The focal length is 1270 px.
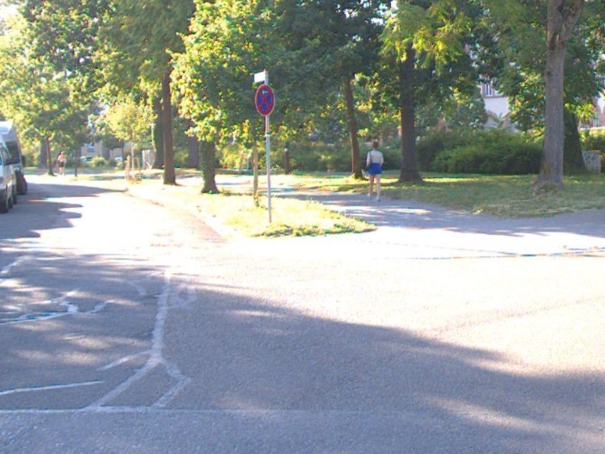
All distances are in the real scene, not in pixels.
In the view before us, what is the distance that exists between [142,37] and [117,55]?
4104 millimetres

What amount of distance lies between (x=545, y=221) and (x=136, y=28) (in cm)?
2443

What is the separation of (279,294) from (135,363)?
4.30 metres

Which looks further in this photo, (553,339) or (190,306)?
(190,306)

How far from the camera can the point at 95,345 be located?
10.2m

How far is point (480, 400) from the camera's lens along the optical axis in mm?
7563

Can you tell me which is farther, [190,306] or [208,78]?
[208,78]

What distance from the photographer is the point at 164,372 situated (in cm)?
880

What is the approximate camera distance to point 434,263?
1707 cm

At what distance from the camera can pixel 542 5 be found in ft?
114

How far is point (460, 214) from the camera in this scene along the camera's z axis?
26.9 metres

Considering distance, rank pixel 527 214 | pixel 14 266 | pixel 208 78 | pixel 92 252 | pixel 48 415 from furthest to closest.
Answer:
pixel 208 78 → pixel 527 214 → pixel 92 252 → pixel 14 266 → pixel 48 415

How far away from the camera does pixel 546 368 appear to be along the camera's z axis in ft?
27.9

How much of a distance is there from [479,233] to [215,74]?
1186 cm

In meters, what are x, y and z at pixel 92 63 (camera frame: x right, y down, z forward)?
(-8.78, -6.61, 54.57)

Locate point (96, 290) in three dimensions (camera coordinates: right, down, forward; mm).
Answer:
(-2215, 649, 14256)

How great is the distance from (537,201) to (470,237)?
651 cm

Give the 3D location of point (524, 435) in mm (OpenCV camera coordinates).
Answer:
(1157, 1041, 6593)

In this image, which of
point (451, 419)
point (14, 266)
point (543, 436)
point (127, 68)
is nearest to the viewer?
point (543, 436)

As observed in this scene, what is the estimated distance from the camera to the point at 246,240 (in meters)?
23.6

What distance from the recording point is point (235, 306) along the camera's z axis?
12383 mm

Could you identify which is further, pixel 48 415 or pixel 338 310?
pixel 338 310

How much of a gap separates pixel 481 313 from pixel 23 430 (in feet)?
16.5
